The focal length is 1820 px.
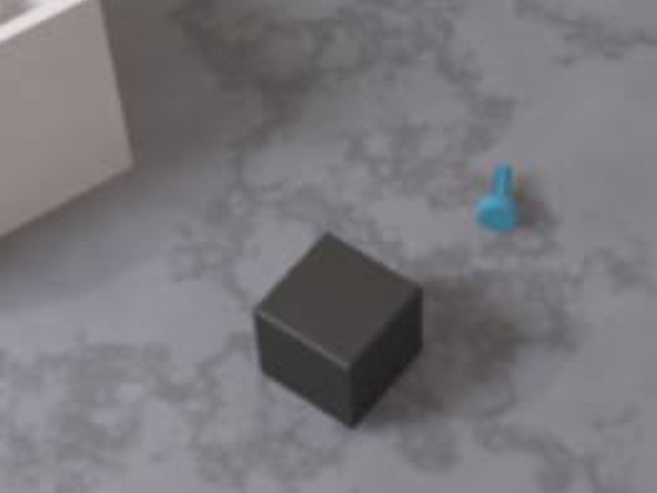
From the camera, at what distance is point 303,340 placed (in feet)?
2.532

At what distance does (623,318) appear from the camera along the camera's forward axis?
0.834m

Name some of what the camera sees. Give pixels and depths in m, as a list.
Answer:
- block [338,330]: 0.773 m
- bolt [497,204]: 0.852 m

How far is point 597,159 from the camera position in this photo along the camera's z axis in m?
0.890

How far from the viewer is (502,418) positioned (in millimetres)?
804
